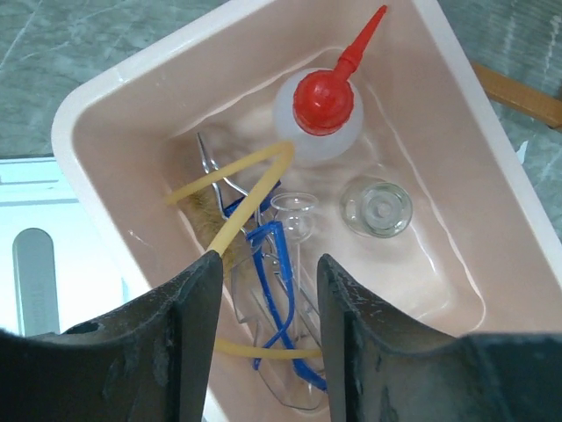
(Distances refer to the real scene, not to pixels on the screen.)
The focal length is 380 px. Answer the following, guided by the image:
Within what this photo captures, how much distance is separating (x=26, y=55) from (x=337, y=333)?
38.9 cm

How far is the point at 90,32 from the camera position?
13.31 inches

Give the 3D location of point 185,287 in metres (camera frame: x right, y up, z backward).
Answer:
(-0.026, -0.021, -0.103)

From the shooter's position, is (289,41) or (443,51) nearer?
(443,51)

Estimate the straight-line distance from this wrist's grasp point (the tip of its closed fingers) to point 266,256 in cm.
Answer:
15.6

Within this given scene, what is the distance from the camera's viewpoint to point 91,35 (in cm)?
33.8

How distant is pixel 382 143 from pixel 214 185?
0.472 feet

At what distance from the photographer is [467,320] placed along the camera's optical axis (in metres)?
0.316

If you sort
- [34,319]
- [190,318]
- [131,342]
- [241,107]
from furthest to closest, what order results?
[34,319]
[241,107]
[190,318]
[131,342]

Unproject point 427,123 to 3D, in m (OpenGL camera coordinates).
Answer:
(0.096, 0.057, -0.246)

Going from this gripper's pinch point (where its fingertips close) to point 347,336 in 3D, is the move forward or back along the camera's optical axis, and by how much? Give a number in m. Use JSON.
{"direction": "back", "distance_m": 0.079}

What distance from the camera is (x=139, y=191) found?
0.822 ft

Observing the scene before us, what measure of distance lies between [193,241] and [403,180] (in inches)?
7.09

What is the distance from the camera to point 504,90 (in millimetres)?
314

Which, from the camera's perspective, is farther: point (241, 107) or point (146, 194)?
point (241, 107)

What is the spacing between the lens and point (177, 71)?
21.2cm

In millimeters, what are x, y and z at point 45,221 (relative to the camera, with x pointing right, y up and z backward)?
(-207, -9, -332)

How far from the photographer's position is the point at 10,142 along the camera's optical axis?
34.3 centimetres

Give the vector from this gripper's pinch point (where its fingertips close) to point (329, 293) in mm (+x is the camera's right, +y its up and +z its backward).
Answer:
(17, -3, 50)

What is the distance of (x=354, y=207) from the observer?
26.0 cm

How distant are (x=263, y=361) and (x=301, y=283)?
2.85 inches

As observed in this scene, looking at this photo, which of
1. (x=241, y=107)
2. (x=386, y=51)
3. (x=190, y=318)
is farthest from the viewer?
(x=241, y=107)

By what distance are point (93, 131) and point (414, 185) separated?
0.237 m

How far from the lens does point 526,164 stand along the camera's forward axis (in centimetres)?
34.2

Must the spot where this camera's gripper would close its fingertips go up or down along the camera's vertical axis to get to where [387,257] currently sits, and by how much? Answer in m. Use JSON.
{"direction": "down", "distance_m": 0.023}

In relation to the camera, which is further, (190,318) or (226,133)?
(226,133)

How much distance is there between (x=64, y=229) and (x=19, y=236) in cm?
4.1
